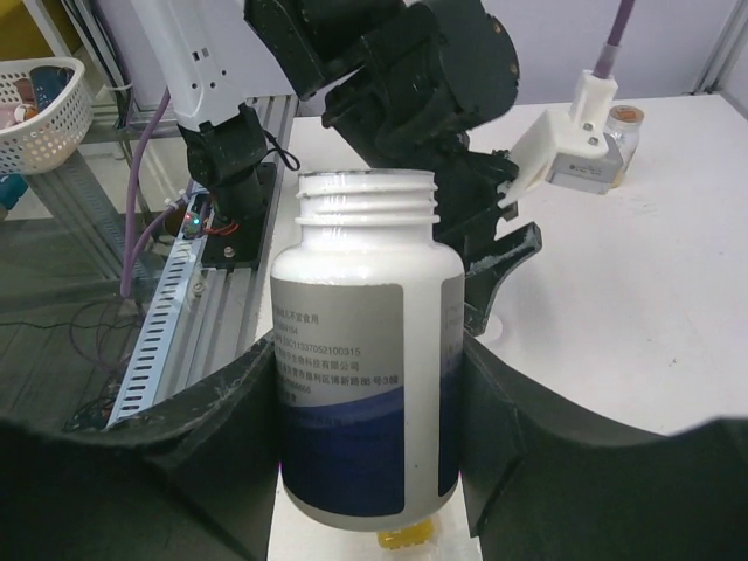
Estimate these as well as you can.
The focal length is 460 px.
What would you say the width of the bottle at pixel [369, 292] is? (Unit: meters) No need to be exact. 0.05 m
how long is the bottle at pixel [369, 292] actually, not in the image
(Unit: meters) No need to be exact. 0.08 m
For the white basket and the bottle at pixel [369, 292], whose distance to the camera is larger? The white basket
